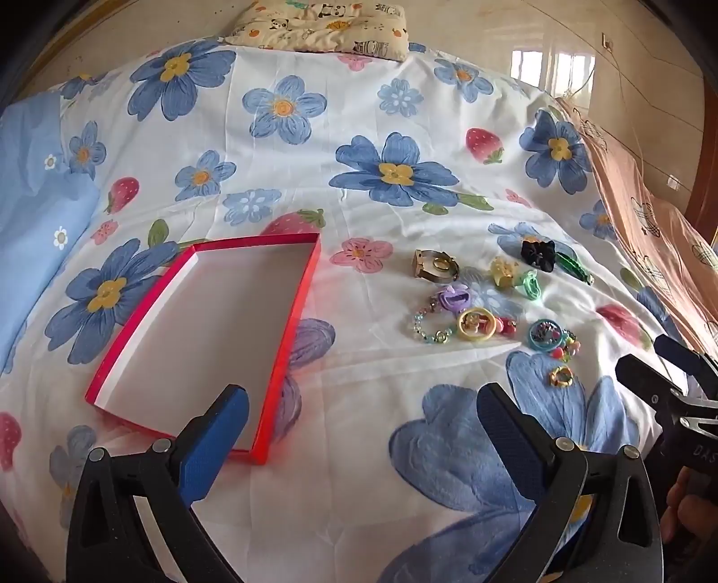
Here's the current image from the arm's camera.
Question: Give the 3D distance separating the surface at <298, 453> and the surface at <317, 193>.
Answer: 50.0 cm

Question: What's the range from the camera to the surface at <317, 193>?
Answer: 54.7 cm

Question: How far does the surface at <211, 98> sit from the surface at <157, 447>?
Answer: 71.4 cm

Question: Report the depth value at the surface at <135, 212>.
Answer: 48.6 cm

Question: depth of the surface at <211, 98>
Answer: 44.3 cm

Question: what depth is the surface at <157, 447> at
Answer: 6.1 cm

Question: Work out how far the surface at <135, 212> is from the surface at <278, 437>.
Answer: 65.4 cm

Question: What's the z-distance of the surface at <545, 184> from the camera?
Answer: 66.0 cm

